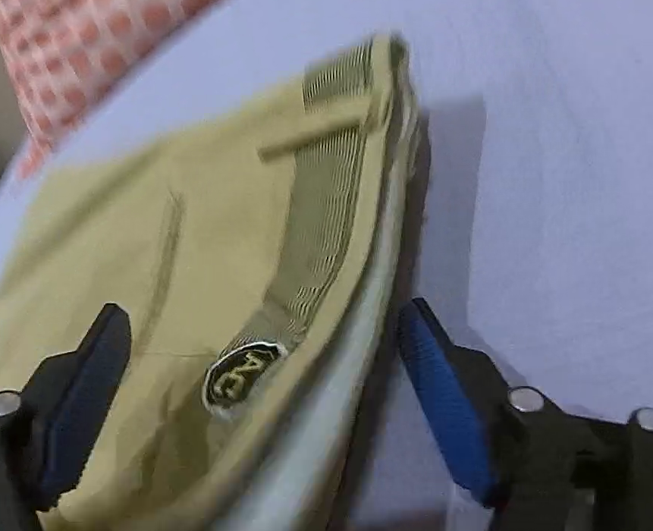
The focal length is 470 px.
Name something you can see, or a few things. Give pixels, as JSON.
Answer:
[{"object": "dark round label", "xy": [246, 374]}]

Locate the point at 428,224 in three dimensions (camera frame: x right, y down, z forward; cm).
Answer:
(3.3, -1.2, 14.8)

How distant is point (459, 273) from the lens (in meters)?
0.135

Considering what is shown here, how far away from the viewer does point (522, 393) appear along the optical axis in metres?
0.082

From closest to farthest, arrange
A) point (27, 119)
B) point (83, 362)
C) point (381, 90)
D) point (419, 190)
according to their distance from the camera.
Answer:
point (83, 362)
point (381, 90)
point (419, 190)
point (27, 119)

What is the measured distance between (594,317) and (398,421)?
59 mm

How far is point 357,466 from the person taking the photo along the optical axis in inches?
4.91

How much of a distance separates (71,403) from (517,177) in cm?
13.3

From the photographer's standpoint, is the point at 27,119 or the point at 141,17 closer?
the point at 141,17

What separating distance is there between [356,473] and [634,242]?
0.097 metres

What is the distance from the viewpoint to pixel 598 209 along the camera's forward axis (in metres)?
0.115

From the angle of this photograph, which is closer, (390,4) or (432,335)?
(432,335)

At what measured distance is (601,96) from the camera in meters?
0.125

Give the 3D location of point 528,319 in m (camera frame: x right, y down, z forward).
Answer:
(0.054, 0.016, 0.117)

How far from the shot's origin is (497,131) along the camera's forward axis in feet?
0.477

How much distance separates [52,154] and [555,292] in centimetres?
54.9

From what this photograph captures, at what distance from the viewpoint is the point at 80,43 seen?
383 mm

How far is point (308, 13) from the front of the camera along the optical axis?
0.842ft
